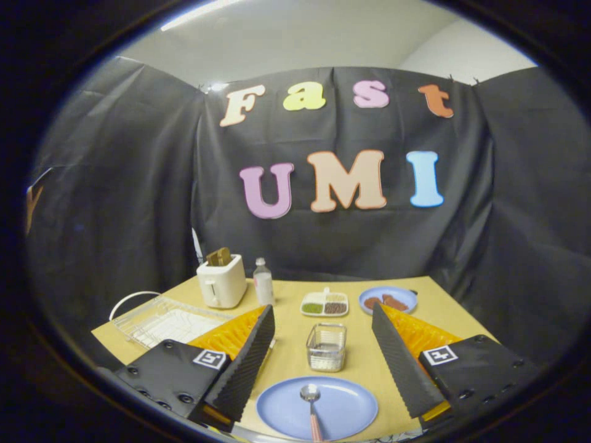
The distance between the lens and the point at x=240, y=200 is 1.098m.
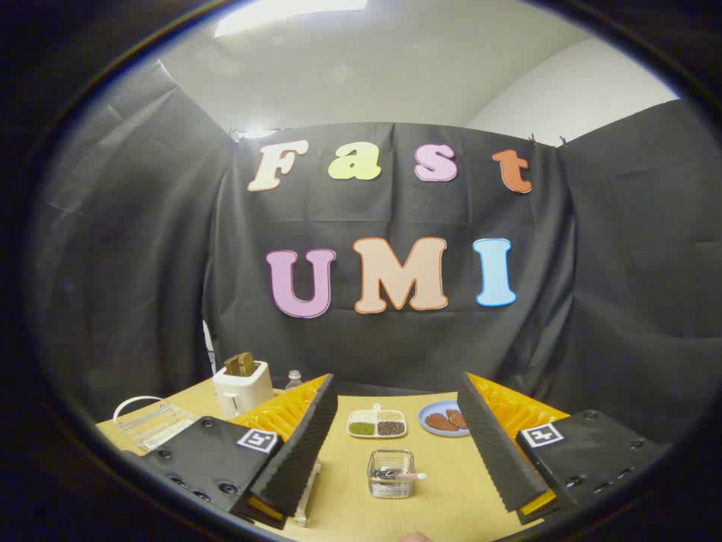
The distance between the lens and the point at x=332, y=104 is 2.139m.
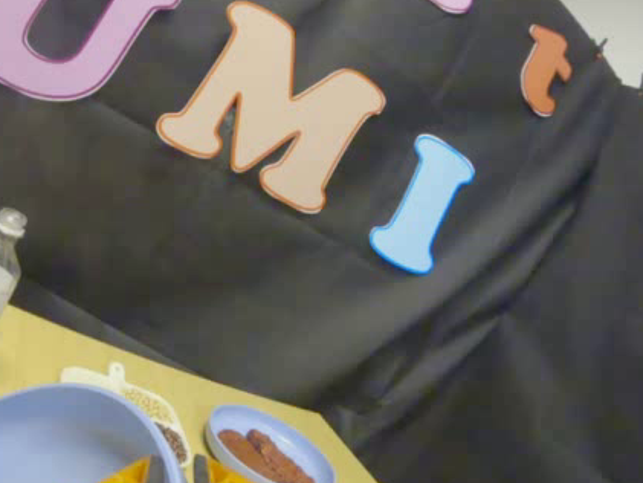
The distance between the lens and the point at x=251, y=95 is 0.863m.
